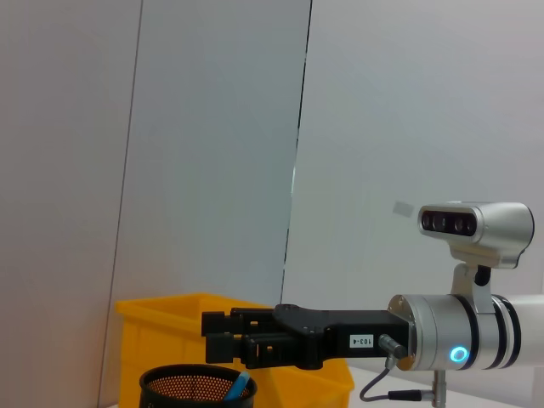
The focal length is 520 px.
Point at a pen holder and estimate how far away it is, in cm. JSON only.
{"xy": [182, 386], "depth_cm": 40.6}
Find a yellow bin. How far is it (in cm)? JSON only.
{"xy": [161, 326], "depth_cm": 51.8}
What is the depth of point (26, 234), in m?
0.483
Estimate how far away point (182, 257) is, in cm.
68.2
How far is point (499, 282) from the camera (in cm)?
77.8
